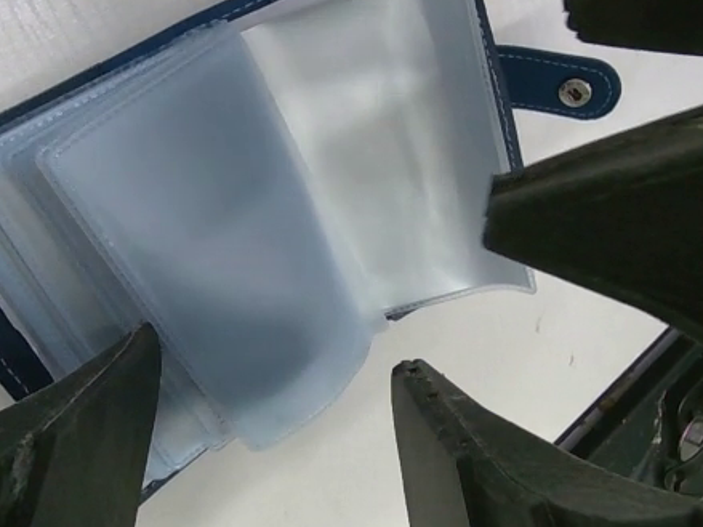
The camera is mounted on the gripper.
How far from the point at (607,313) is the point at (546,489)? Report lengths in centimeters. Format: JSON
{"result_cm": 24.5}
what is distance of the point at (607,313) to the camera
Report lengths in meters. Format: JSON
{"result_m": 0.298}
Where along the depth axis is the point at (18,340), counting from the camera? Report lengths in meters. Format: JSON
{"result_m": 0.133}
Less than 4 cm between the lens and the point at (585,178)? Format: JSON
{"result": false}
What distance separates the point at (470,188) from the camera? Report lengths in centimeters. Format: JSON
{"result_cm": 17.7}
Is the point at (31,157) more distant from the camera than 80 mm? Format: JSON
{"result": true}
